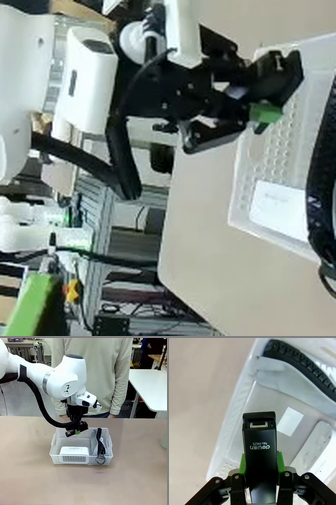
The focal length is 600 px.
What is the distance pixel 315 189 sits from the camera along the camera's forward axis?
1.620 feet

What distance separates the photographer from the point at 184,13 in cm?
43.9

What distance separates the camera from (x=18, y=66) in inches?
18.25

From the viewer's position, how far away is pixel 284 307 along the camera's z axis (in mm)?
868

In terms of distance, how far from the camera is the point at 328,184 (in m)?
0.49

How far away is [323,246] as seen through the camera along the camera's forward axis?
0.49 metres

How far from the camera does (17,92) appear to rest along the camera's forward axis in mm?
470
